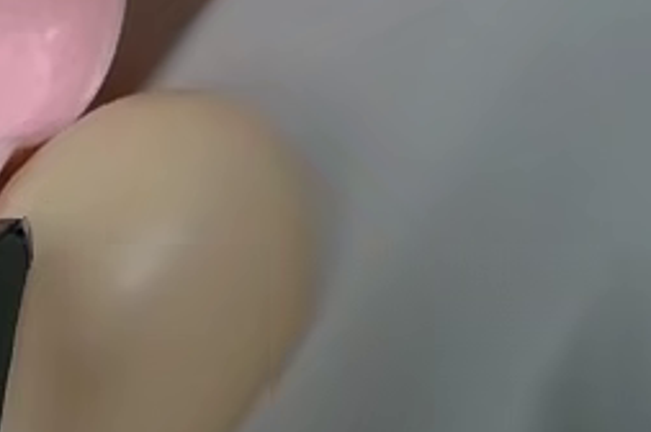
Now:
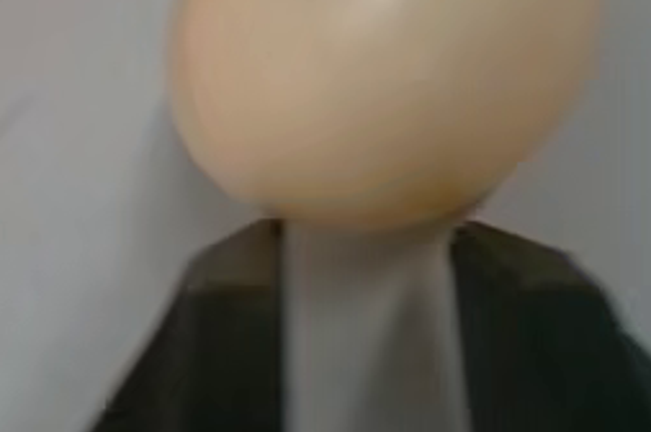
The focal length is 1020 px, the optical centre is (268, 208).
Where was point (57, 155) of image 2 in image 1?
hidden
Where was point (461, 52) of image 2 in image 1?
moved
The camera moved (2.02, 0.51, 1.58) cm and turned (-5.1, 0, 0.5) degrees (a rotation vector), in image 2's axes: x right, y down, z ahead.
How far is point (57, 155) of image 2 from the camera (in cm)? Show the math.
Same point in image 1: hidden, so can't triangulate
Depth ≈ 11.4 cm
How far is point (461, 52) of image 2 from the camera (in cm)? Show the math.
Same point in image 1: it moved, so can't triangulate
Depth ≈ 8.6 cm
